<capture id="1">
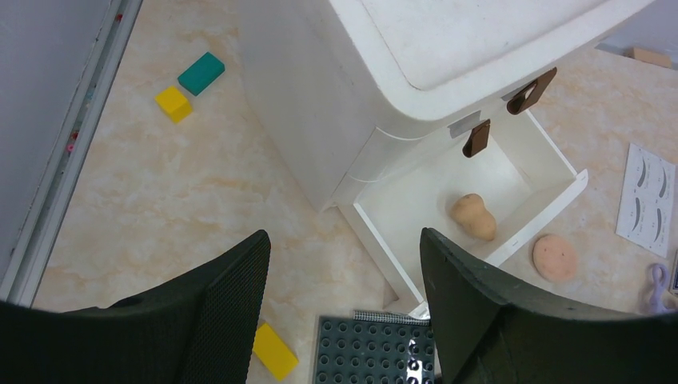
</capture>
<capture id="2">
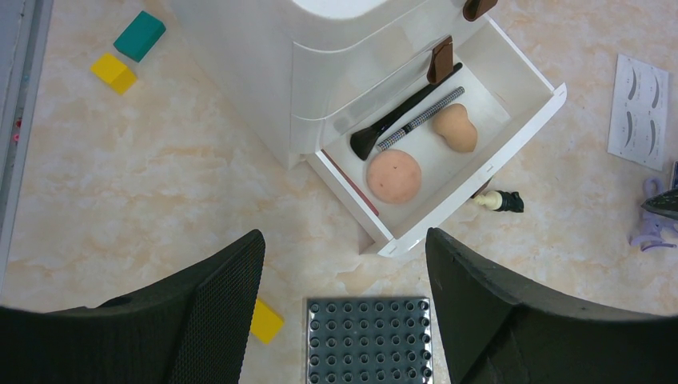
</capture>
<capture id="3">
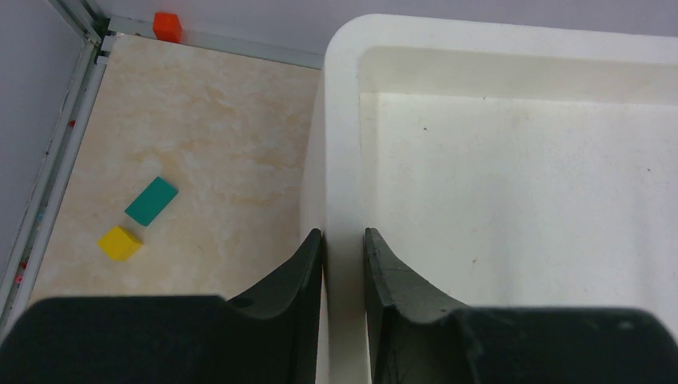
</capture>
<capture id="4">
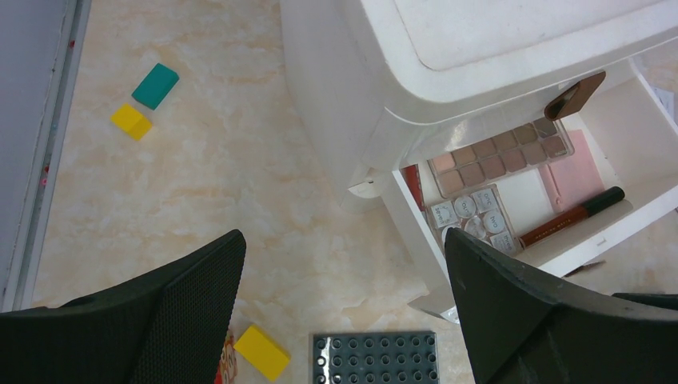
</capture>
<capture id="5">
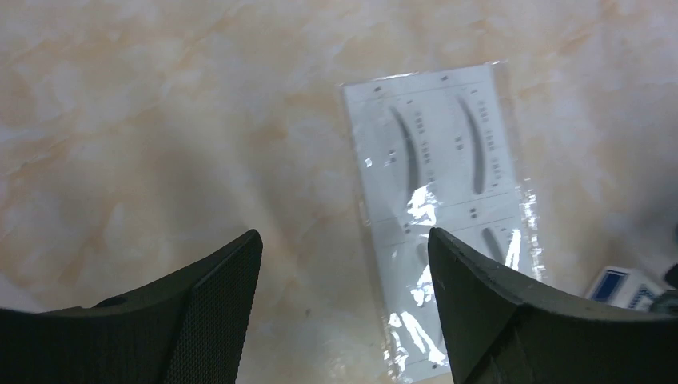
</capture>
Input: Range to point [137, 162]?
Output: Around 0.157 m.
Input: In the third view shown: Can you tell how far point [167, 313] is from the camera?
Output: Around 0.033 m.
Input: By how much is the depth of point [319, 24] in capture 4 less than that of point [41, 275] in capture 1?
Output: 0.097 m.
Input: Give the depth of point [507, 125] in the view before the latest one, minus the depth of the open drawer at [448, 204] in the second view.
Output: -0.064 m.
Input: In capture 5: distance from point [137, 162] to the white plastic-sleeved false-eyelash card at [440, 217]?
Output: Around 0.148 m.
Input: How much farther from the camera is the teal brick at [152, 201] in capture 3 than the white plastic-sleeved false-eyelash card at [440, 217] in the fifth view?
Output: 0.193 m.
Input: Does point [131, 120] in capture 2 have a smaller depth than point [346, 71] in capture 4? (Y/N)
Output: N.
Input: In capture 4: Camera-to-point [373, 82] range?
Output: Around 0.170 m.
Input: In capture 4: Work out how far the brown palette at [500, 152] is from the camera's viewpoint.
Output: Around 0.316 m.
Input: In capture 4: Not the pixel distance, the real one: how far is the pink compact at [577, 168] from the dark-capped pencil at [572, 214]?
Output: Around 0.052 m.
